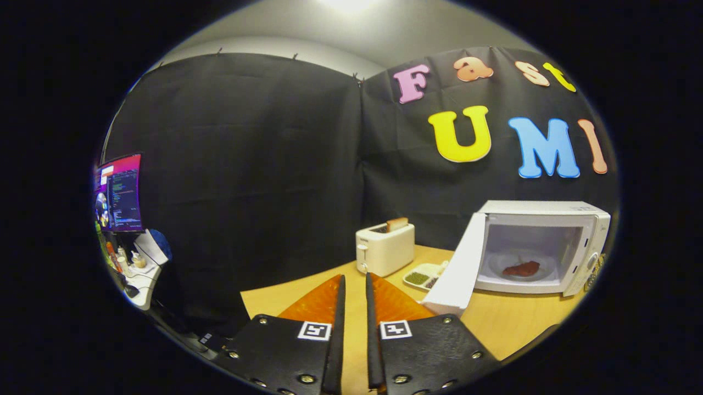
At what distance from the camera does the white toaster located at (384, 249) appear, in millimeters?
514 millimeters

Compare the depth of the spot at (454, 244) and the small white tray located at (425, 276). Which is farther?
the spot at (454, 244)

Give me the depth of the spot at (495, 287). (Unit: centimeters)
29.7 centimeters

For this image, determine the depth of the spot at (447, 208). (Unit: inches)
30.1 inches

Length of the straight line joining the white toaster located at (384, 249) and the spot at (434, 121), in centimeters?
75.9 centimeters

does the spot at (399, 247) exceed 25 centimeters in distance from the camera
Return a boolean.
true

